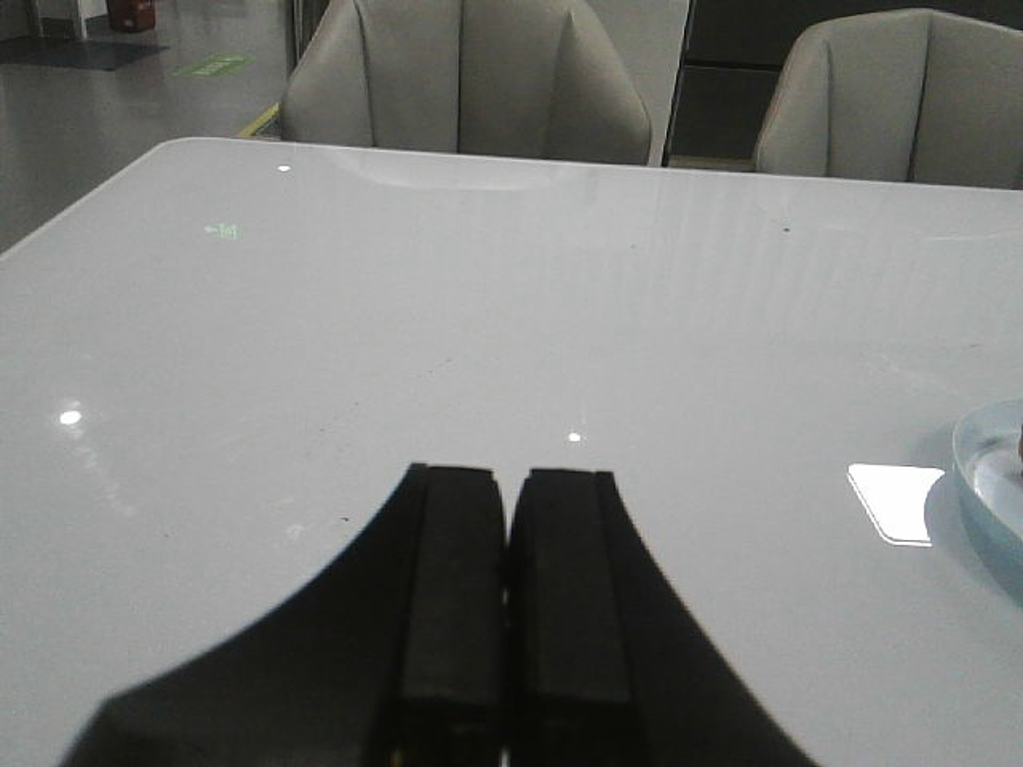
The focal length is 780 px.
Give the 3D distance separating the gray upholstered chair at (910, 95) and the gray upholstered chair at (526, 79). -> 50.1cm
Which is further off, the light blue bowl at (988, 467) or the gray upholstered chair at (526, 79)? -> the gray upholstered chair
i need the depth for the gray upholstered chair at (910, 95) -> 102.5cm
